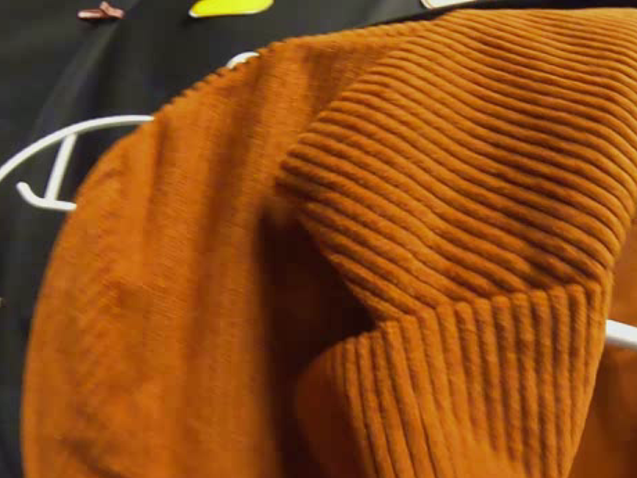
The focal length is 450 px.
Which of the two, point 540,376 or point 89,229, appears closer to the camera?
point 540,376

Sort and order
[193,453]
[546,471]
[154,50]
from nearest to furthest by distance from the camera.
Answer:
1. [546,471]
2. [193,453]
3. [154,50]

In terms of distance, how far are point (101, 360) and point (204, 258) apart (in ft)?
0.134

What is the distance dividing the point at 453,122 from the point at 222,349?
0.259ft

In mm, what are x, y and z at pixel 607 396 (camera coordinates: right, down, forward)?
(85, 52, 102)

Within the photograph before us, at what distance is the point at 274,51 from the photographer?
11.3 centimetres

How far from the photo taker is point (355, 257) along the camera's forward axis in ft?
0.271

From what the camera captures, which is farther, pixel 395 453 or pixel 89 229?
pixel 89 229

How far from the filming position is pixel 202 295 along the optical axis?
10.9 centimetres

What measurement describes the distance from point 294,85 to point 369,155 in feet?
0.137

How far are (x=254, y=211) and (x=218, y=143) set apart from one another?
0.026 metres

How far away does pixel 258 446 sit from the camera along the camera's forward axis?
0.101m

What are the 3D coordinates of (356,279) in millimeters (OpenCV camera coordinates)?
(7, 8, 82)

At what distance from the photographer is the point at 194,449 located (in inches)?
4.05

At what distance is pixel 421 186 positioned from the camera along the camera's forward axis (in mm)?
83

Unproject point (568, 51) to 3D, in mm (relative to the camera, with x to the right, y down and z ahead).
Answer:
(50, -51, 81)

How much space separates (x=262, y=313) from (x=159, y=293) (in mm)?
29

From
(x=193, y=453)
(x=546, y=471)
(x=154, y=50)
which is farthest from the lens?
(x=154, y=50)

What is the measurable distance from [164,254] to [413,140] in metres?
0.069

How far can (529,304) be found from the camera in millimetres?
68

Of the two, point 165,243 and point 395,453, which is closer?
point 395,453

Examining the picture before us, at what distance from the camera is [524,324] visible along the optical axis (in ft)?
0.221

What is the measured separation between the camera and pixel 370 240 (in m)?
0.082
